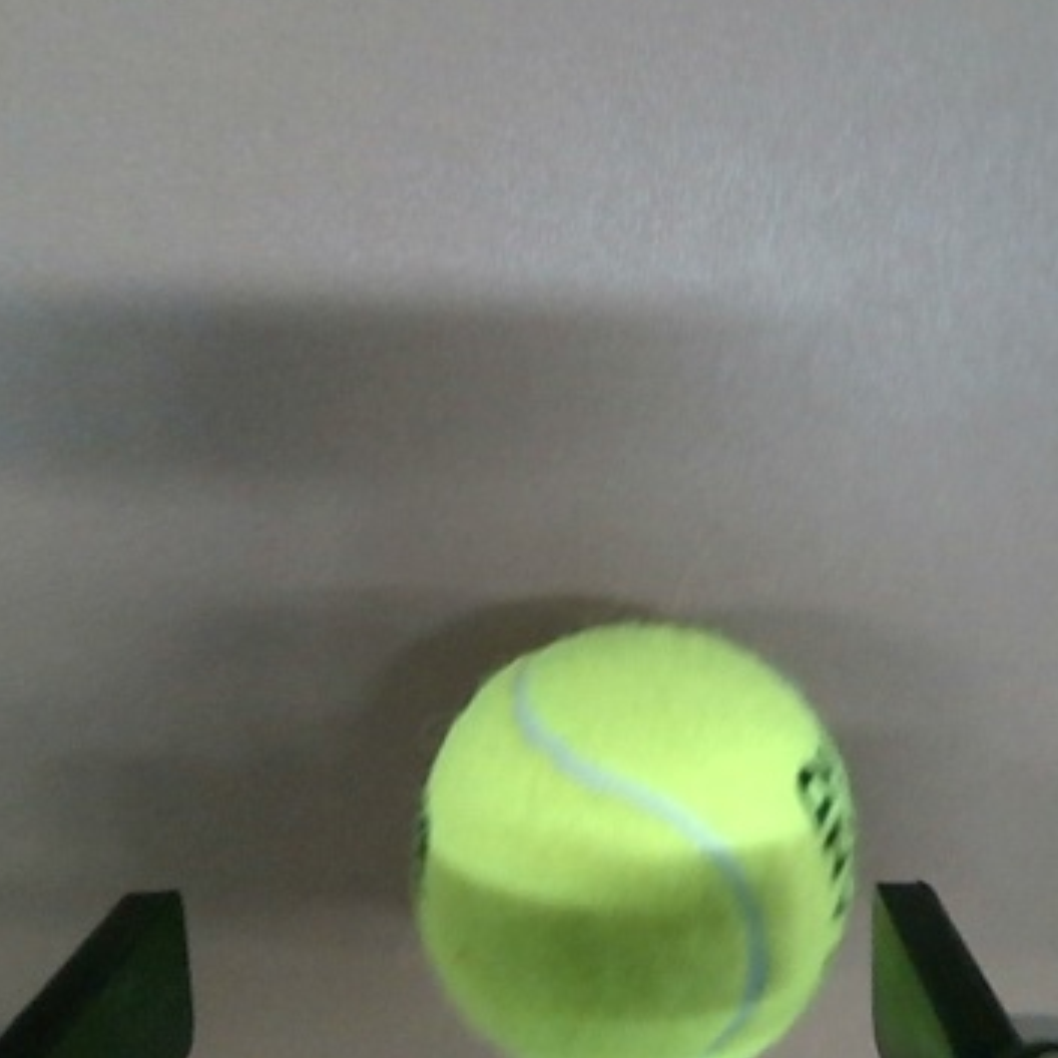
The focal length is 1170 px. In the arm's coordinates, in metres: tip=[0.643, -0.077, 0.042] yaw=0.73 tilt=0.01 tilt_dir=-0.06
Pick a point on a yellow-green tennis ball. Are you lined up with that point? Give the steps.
Yellow-green tennis ball: at (638, 813)
Where the gripper would land: (531, 912)
Gap right in the picture ≈ 0.015 m
Gap up in the picture ≈ 0.019 m
Picture right, in the arm's axes = (cos(yaw), sin(yaw)) = (cos(0.73), sin(0.73)) = (0.745, 0.667)
Picture up, in the arm's axes = (-sin(yaw), cos(yaw)) = (-0.667, 0.745)
Move = gap right × picture right + gap up × picture up = 0.015 × (0.745, 0.667) + 0.019 × (-0.667, 0.745) = (-0.001, 0.024) m
New position = tip + move = (0.643, -0.077) + (-0.001, 0.024) = (0.642, -0.053) m
Length of the move = √((-0.001)² + 0.024²) = 0.024 m
Lined up (within 0.02 m)? 0.024 ≥ 0.02, so no
